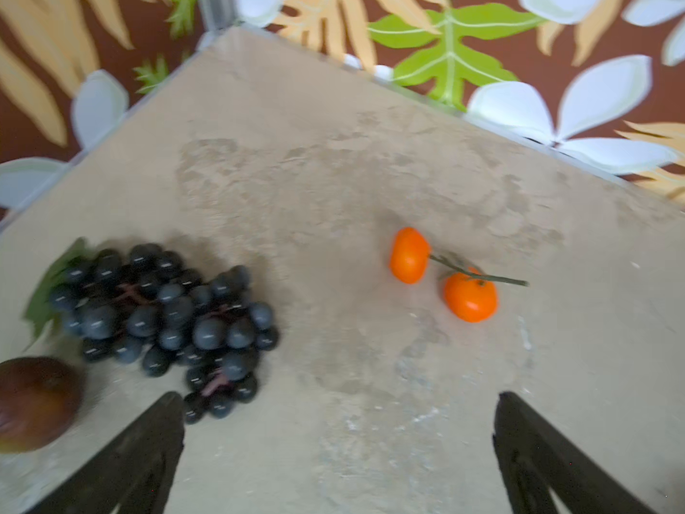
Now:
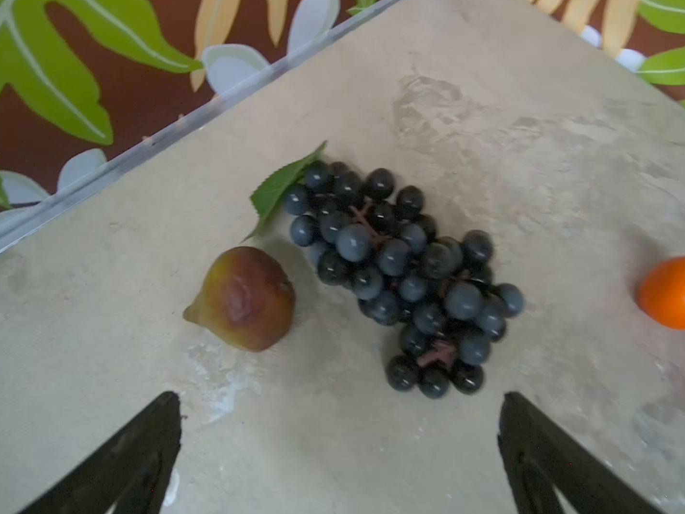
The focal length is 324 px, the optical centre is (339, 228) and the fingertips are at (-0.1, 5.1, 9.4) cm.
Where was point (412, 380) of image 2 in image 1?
[197, 411]
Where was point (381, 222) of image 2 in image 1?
[148, 290]
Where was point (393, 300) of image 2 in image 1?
[162, 354]
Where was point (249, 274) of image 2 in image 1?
out of view
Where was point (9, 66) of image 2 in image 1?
out of view
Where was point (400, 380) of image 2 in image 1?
[186, 415]
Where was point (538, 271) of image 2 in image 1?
[312, 275]
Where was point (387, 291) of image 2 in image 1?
[154, 348]
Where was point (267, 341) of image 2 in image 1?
[45, 435]
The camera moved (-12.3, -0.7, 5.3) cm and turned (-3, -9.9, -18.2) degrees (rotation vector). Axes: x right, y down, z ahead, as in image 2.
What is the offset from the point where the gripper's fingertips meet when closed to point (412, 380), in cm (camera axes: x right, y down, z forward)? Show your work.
In image 1: (197, 411)
Lens distortion: small
Corrected for the turn = (197, 411) rotated by (3, 9.9, 18.2) degrees = (219, 338)
Shift in x = 219 - 412 = -193 px
Pixels from centre = 219 - 339 = -120 px
Depth = (focal length * move right - pixels from centre * move ahead) / shift = (324 * (-12.3) - (-120) * 5.3) / (-193) = (-3985.2 - (-636)) / (-193) = -3349.2 / (-193) = 17.4 cm
Right of the camera ~ 3.9 cm
Down from the camera ~ 7.6 cm
Offset = (right, down, depth) - fingertips = (3.9, 7.6, 17.4) - (-0.1, 5.1, 9.4) = (4.0, 2.5, 8.0) cm
Is that point where the fingertips would close? no
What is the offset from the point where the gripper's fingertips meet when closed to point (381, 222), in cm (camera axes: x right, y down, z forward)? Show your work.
In image 1: (148, 290)
Lens distortion: small
Corrected for the turn = (148, 290) rotated by (3, 9.9, 18.2) degrees = (211, 220)
Shift in x = 211 - 381 = -170 px
Pixels from centre = 211 - 339 = -128 px
Depth = (focal length * move right - pixels from centre * move ahead) / shift = (324 * (-12.3) - (-128) * 5.3) / (-170) = (-3985.2 - (-678.4)) / (-170) = -3306.8 / (-170) = 19.5 cm
Right of the camera = (x - centre x) * depth / focal length = (381 - 339) * 19.5 / 324 = 2.5 cm
Down from the camera = (y - centre y) * depth / focal length = (222 - 228) * 19.5 / 324 = -0.4 cm
Offset = (right, down, depth) - fingertips = (2.5, -0.4, 19.5) - (-0.1, 5.1, 9.4) = (2.6, -5.5, 10.1) cm
Is that point where the fingertips would close? no
